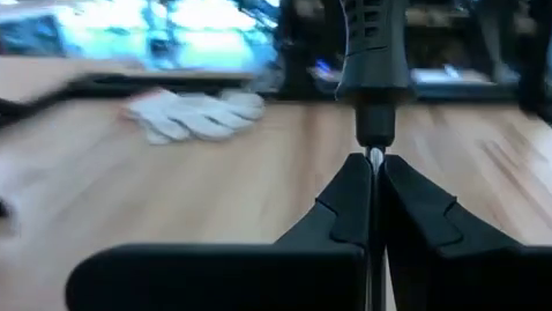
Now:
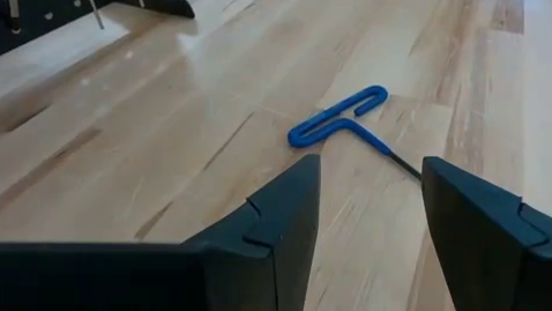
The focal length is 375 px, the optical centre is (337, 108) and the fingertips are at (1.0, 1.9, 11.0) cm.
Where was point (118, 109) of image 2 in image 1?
out of view
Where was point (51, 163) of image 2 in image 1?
out of view
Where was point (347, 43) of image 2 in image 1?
[197, 218]
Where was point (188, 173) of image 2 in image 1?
out of view
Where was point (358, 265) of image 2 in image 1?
out of view
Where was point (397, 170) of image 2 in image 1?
out of view
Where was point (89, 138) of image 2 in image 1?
out of view
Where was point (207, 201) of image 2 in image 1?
out of view
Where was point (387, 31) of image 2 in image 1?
[237, 199]
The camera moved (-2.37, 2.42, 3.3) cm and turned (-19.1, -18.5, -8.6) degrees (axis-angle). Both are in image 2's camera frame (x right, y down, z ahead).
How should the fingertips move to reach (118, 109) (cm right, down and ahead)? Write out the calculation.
Match in image 1: out of view, so can't triangulate
Depth by eye ~ 25.7 cm
Right of the camera = (x - centre x) * depth / focal length = (118 - 337) * 25.7 / 375 = -15.0 cm
Down from the camera = (y - centre y) * depth / focal length = (109 - 108) * 25.7 / 375 = 0.1 cm
Offset = (right, down, depth) - fingertips = (-15.0, 0.1, 25.7) - (1.0, 1.9, 11.0) = (-16.0, -1.8, 14.7) cm
Is that point where the fingertips would close? no
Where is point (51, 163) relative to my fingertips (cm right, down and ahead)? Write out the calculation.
Match in image 1: out of view, so can't triangulate
Depth by eye ~ 21.9 cm
Right of the camera ~ -16.9 cm
Down from the camera ~ 3.2 cm
Offset = (right, down, depth) - fingertips = (-16.9, 3.2, 21.9) - (1.0, 1.9, 11.0) = (-17.9, 1.3, 10.9) cm
Is that point where the fingertips would close? no
